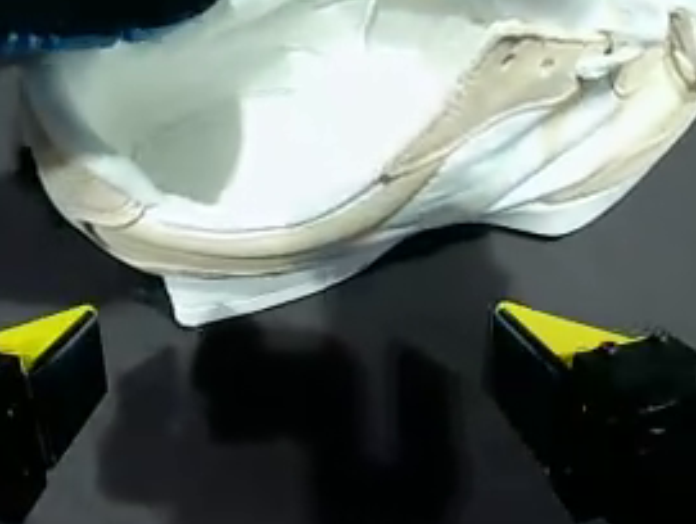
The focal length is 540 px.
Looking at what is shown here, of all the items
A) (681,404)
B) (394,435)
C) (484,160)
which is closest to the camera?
(681,404)

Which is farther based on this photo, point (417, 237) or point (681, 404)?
point (417, 237)

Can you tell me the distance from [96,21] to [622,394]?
0.328ft

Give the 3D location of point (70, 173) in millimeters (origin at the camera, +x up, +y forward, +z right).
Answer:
(17, 110, -62)

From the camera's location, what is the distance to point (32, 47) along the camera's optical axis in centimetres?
6.5

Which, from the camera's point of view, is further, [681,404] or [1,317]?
[1,317]

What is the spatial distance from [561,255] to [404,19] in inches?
4.64

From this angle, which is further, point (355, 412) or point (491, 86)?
point (355, 412)

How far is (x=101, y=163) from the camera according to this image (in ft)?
0.358

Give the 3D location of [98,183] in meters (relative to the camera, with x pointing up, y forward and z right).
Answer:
(0.016, 0.111, -0.055)

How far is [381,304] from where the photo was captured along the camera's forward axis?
0.215 m

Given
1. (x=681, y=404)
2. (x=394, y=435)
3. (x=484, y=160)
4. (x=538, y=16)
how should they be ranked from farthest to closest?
(x=394, y=435) → (x=484, y=160) → (x=538, y=16) → (x=681, y=404)

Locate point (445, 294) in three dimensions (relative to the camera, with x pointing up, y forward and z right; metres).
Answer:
(-0.014, 0.216, 0.039)

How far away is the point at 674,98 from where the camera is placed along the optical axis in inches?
7.15

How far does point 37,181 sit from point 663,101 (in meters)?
0.269

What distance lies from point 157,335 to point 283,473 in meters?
0.074

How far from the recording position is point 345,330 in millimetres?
213

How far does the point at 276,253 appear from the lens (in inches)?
5.42

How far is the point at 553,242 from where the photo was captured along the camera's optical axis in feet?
0.722

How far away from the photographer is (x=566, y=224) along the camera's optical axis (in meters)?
0.210

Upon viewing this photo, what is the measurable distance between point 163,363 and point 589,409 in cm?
17.0

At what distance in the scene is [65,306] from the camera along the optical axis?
209 mm

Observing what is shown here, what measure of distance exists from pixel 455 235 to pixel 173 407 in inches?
5.19
